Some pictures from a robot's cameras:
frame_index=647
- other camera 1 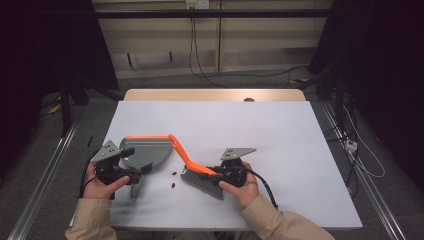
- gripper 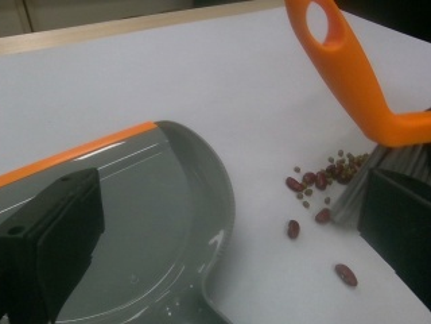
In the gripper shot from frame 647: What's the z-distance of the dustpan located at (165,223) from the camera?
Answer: 7.5 in
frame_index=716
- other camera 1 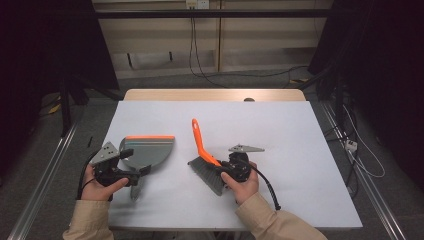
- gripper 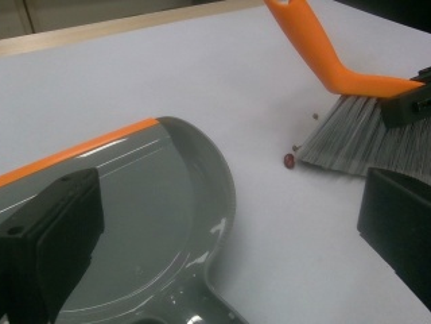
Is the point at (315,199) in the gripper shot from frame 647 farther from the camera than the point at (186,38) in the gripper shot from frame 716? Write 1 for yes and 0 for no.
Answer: 0
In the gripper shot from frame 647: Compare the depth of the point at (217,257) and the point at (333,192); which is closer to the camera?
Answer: the point at (217,257)
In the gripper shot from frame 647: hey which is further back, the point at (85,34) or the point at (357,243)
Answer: the point at (85,34)
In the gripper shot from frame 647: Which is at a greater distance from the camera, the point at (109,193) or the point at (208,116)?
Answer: the point at (208,116)
